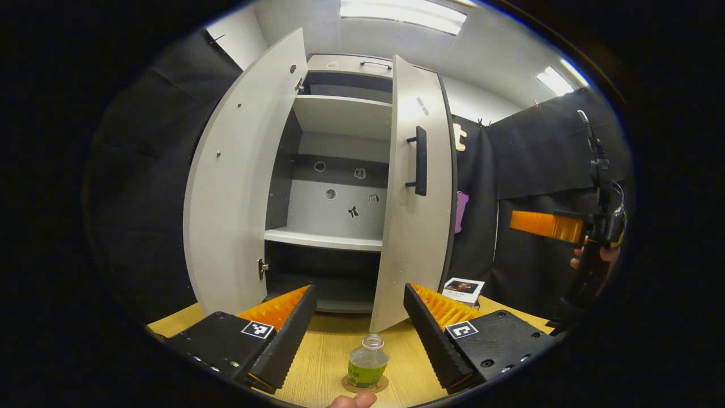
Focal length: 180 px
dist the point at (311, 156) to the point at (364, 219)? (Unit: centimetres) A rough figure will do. 34 centimetres
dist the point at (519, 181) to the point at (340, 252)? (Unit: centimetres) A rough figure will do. 106 centimetres
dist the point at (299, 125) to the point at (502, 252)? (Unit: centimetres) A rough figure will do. 132 centimetres
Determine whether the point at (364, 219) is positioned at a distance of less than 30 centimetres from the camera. No.
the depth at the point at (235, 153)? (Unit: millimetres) I'd say 211 millimetres.
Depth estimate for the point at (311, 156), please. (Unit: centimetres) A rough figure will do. Approximately 65 centimetres.
